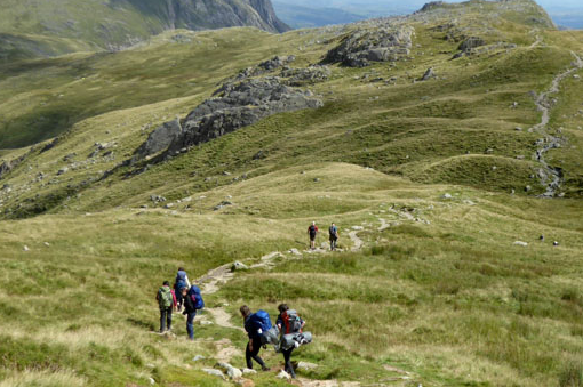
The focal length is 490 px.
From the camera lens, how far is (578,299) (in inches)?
1075

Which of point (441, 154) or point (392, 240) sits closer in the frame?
point (392, 240)

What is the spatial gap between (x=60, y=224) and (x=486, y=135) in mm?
60210

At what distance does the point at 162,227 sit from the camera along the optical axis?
40847mm

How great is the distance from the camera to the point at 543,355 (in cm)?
1791

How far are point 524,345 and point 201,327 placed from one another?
45.5ft

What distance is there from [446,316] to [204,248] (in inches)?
753

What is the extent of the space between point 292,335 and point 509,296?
697 inches

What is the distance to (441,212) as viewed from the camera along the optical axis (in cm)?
4712

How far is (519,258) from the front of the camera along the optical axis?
35.3 metres

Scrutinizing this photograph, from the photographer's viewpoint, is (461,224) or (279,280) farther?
(461,224)

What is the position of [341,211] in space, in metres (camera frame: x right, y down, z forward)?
(5.28, 1.92, 50.47)

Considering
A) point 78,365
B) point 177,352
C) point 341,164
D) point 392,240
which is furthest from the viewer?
point 341,164

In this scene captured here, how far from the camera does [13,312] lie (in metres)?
20.2

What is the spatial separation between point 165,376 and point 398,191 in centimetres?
4778

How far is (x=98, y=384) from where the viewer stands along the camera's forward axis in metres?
10.7

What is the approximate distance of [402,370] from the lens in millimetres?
15764

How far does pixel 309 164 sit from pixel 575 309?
5472cm

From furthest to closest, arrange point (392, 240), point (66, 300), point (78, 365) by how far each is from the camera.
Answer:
point (392, 240)
point (66, 300)
point (78, 365)

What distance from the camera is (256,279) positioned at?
28.9 meters

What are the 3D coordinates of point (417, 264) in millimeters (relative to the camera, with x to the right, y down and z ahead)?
(8706, 4878, 32718)

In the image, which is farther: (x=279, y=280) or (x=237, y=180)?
(x=237, y=180)

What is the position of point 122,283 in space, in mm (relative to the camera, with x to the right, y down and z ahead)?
(-8836, 4818, 27381)
